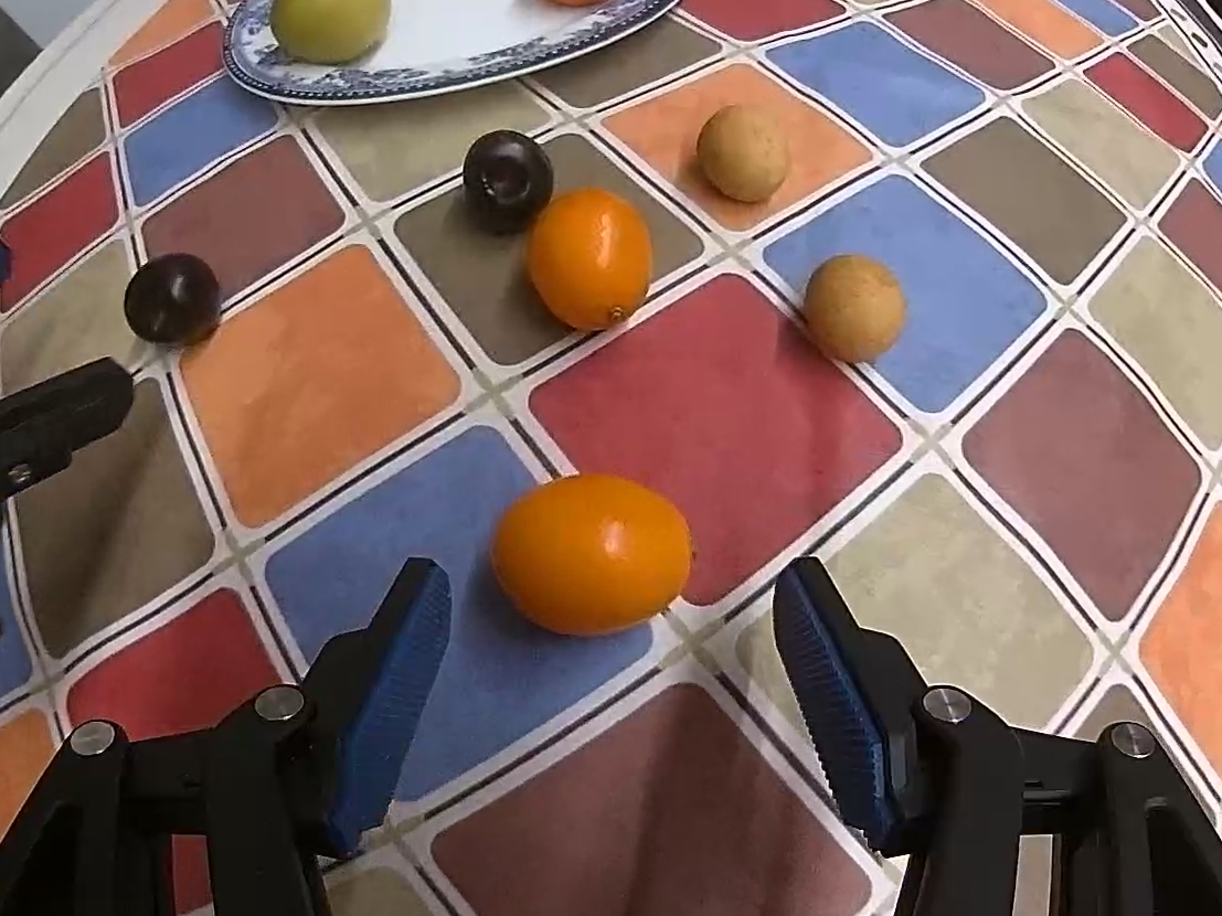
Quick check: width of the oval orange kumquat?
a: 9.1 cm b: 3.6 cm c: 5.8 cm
b
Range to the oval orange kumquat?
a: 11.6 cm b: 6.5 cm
a
